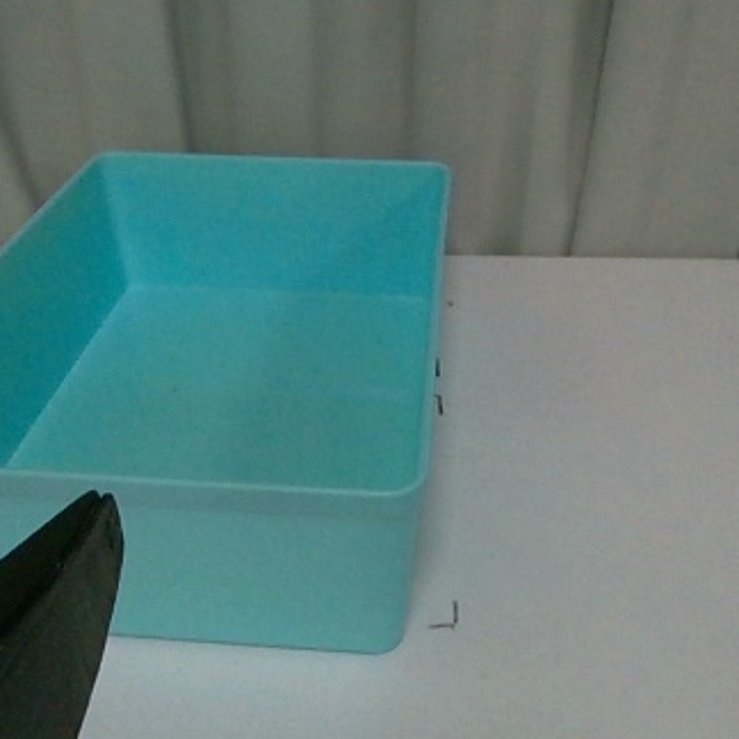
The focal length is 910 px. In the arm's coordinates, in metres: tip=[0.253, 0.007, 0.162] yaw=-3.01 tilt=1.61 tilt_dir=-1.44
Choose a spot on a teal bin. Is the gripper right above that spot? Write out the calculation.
Teal bin: at (350, 571)
Spot straight below the gripper: below the picture
Offset right in the picture: about -0.021 m
Offset up in the picture: about 0.187 m
Picture right, in the arm's axes = (cos(yaw), sin(yaw)) = (cos(-3.01), sin(-3.01)) = (-0.991, -0.131)
Picture up, in the arm's axes = (-sin(yaw), cos(yaw)) = (0.131, -0.991)
Move = offset right * picture right + offset up * picture up = -0.021 * (-0.991, -0.131) + 0.187 * (0.131, -0.991) = (0.045, -0.183) m
Goal = tip + move = (0.253, 0.007) + (0.045, -0.183) = (0.298, -0.176) m
Distance to move = sqrt(0.045^2 + (-0.183)^2) = 0.188 m
Lined up (within 0.02 m)? 0.188 >= 0.02, so no
